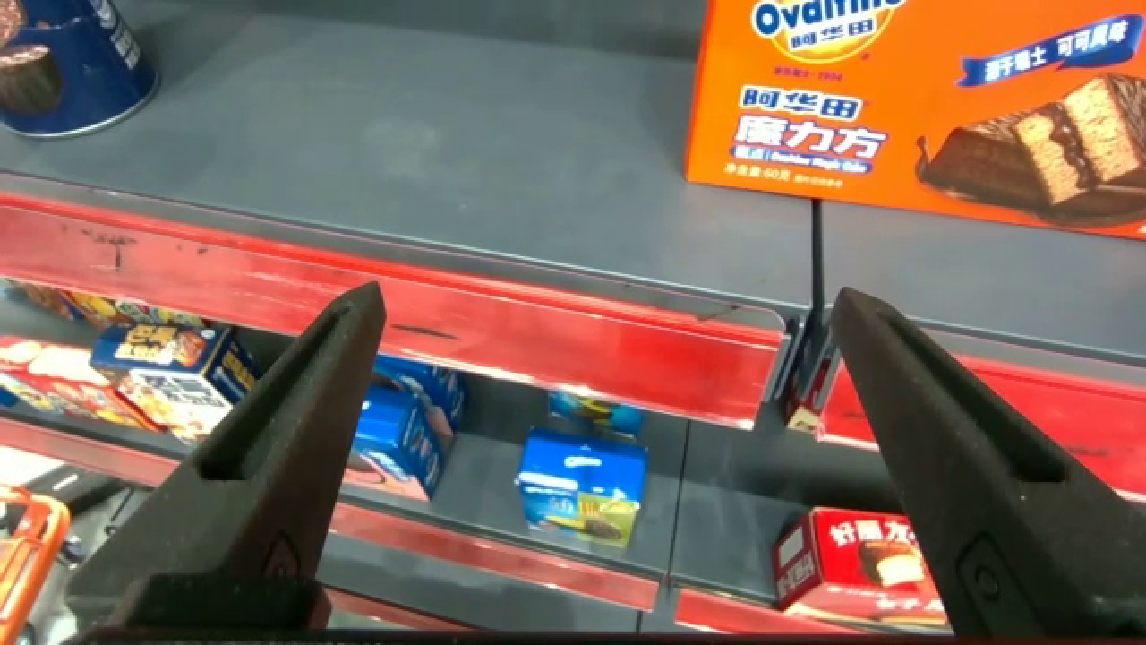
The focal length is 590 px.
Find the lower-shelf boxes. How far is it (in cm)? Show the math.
Pixel: (582, 488)
Endpoints: (518, 473), (642, 498)
Apparent size = √((642 - 518)² + (498 - 473)²) = 126 px
Actual size ≈ 10.6 cm
Depth = focal length × actual size / apparent size = 590 × 10.6 / 126 = 49.6 cm
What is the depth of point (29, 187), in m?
0.24
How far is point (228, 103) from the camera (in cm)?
27.8
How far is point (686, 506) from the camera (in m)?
0.62
